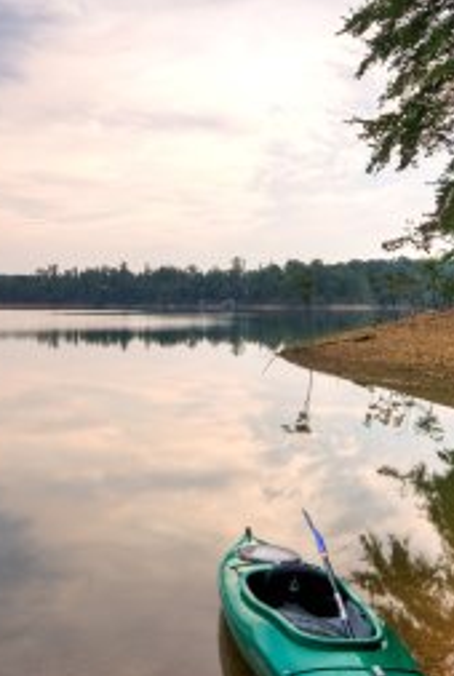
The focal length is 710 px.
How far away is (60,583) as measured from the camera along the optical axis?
357 inches

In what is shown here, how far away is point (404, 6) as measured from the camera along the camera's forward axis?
3126 cm

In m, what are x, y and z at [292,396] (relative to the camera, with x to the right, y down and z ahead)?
(2.33, 2.22, 25.46)

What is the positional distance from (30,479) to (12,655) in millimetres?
7661

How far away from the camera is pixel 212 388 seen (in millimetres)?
28882

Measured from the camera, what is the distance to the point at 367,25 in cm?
3351

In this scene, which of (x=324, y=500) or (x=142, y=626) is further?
(x=324, y=500)

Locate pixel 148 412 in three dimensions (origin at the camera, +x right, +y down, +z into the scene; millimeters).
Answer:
(-2595, 2523, 22870)

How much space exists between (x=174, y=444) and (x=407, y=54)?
23578 mm

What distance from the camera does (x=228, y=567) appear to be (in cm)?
769

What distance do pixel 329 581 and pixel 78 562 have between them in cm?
452

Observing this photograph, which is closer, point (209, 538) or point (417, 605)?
point (417, 605)

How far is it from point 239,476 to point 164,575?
17.1 feet

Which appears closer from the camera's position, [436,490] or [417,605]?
[417,605]

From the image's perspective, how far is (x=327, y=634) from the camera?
19.0 feet

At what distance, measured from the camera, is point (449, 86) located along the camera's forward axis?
32956 millimetres

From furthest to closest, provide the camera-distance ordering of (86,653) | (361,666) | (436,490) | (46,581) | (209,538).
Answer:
(436,490), (209,538), (46,581), (86,653), (361,666)

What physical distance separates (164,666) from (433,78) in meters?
30.8

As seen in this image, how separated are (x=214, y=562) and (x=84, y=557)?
74.9 inches

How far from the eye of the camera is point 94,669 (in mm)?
6825

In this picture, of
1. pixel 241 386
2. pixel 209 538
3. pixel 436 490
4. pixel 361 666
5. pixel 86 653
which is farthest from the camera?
pixel 241 386

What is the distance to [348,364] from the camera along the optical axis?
3301 centimetres

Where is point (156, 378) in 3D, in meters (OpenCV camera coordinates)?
(-3.38, 2.02, 33.24)
